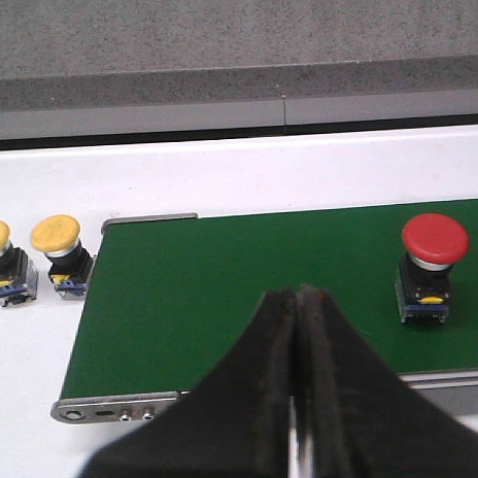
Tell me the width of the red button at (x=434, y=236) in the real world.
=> I'd estimate 1.5 inches.
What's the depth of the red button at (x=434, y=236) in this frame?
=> Close to 12.4 inches.
